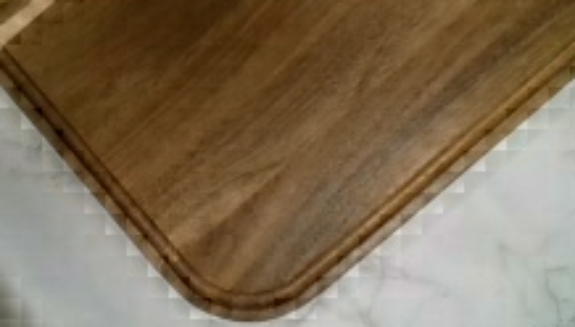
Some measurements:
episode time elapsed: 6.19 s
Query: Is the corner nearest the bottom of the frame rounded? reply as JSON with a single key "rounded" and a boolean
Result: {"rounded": true}
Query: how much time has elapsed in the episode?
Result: 6.19 s
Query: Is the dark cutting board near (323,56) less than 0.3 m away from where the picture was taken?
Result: No.
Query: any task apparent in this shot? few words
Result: none clear, no manipulation visible
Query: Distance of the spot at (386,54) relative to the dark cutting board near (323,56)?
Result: 0.035 m.
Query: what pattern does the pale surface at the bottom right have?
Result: grey marble-like veining
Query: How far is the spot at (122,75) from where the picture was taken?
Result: 0.453 m.
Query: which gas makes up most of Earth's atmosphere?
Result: nitrogen
